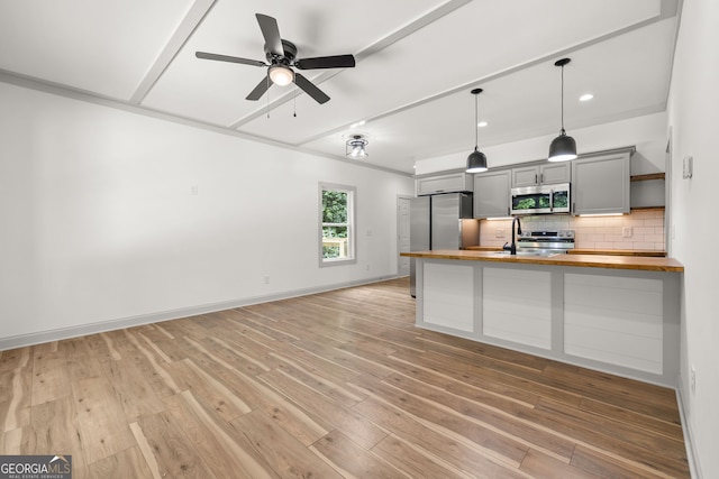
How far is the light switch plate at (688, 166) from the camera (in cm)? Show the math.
Opposite edges: (687, 156), (687, 179)
Physical size: about 13.8 cm
Size in pixels = 179 - 156 = 23 px
Focal length: about 310 px
Distance = focal length * physical size / size in pixels = 310 * 13.8 / 23 = 186.0 cm
